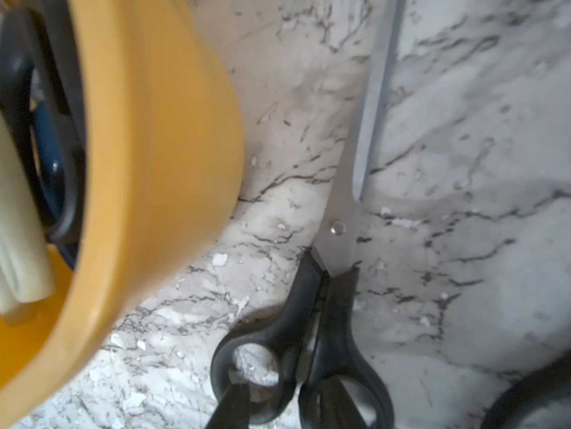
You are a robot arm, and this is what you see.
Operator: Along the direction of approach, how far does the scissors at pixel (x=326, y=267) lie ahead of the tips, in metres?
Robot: Roughly 0.017m.
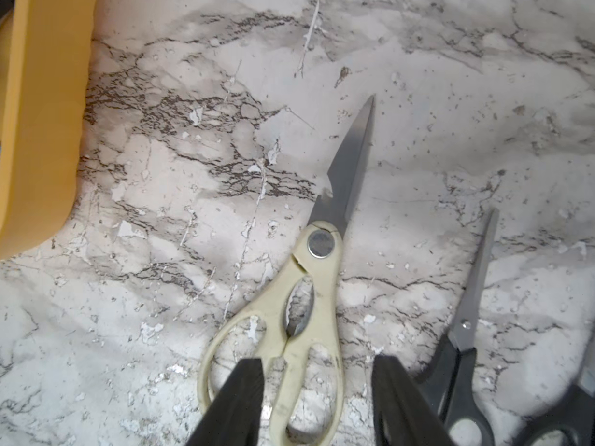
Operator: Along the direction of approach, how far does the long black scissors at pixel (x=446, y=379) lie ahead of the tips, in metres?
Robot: Roughly 0.054m.
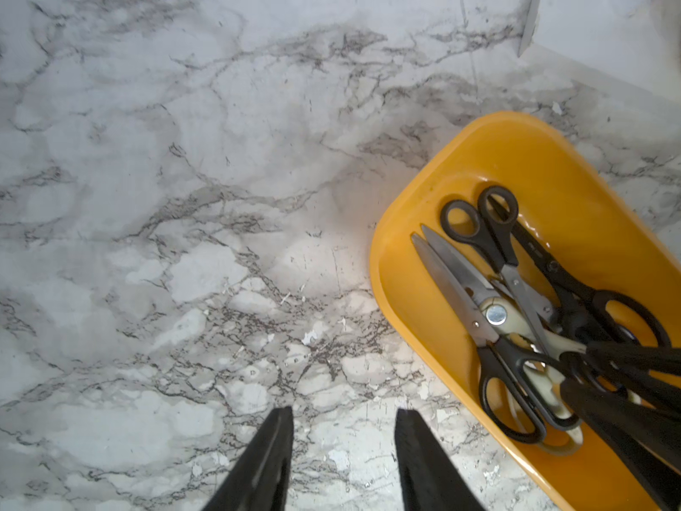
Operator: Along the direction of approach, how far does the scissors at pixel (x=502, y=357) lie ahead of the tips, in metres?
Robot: Roughly 0.101m.
